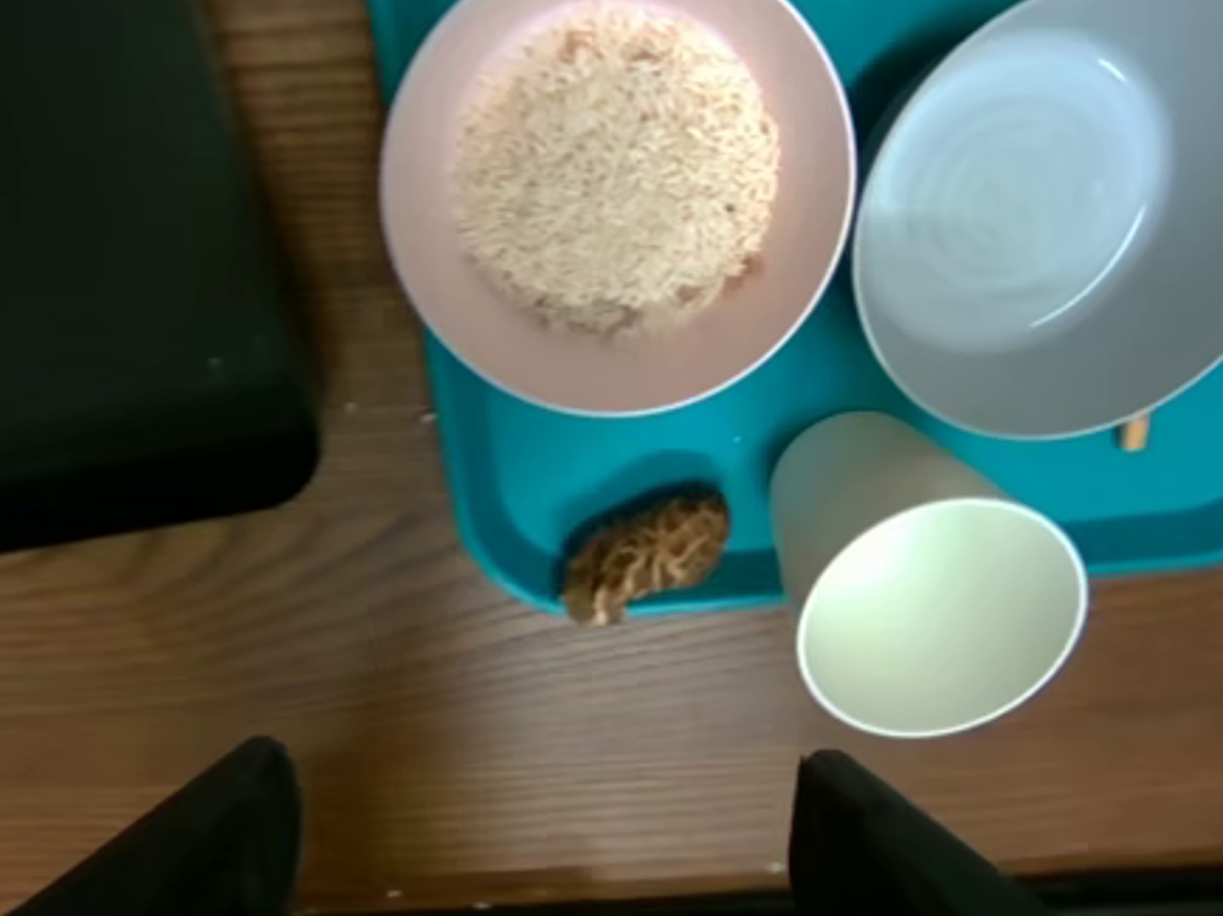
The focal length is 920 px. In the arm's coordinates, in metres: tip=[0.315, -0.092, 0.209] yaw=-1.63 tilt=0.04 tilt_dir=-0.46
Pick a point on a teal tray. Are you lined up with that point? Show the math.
Teal tray: at (1176, 505)
Spot straight below the gripper: (537, 304)
Offset right in the image ≈ 0.231 m
Offset up in the image ≈ -0.075 m
Image right, in the arm's axes = (cos(yaw), sin(yaw)) = (cos(-1.63), sin(-1.63)) = (-0.059, -0.998)
Image up, in the arm's axes = (-sin(yaw), cos(yaw)) = (0.998, -0.059)
Move = offset right * image right + offset up * image up = 0.231 * (-0.059, -0.998) + (-0.075) * (0.998, -0.059) = (-0.088, -0.226) m
Goal = tip + move = (0.315, -0.092) + (-0.088, -0.226) = (0.227, -0.318) m
Distance to move = sqrt((-0.088)^2 + (-0.226)^2) = 0.243 m
Lined up (within 0.02 m)? 0.243 >= 0.02, so no
